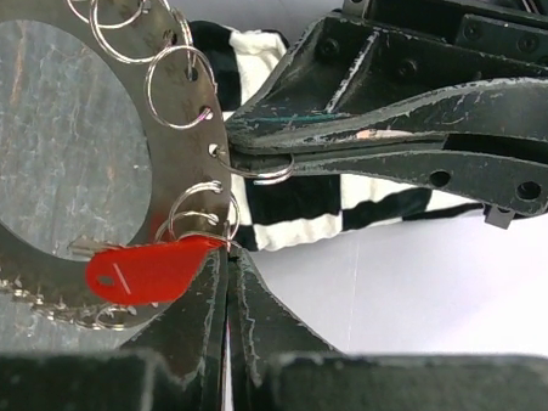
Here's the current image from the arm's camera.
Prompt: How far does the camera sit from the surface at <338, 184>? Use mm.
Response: 740 mm.

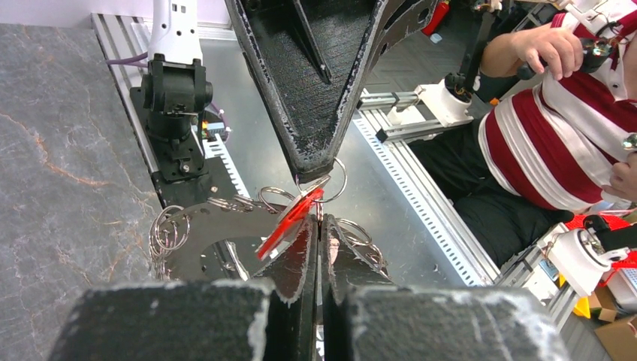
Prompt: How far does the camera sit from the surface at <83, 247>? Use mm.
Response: 396 mm.

